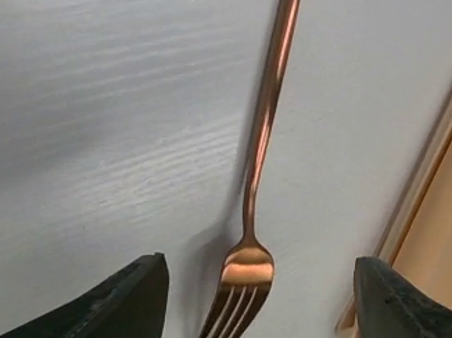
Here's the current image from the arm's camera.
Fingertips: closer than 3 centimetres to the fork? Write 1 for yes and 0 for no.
0
